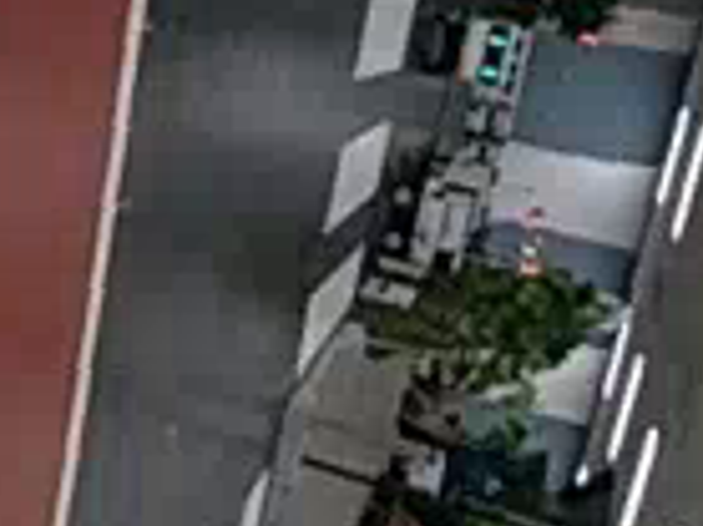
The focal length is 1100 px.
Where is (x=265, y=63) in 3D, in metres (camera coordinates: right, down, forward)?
(-0.350, -0.800, 4.431)

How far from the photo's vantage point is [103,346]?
3.295m

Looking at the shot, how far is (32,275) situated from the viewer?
2.641 m

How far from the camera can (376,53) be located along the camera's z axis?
23.098 feet

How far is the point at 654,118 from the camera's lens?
15.147 m

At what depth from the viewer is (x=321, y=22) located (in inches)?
205.97

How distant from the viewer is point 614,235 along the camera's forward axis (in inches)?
610.70

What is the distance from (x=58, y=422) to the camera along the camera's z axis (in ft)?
9.990

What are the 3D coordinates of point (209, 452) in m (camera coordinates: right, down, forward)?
(-0.647, 0.865, 5.007)

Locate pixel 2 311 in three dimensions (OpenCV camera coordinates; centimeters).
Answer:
(-82.1, 11.7, 250.8)

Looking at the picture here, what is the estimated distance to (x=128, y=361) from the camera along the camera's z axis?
139.92 inches

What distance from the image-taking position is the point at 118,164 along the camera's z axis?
304.2 centimetres

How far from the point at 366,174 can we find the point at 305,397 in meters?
1.704
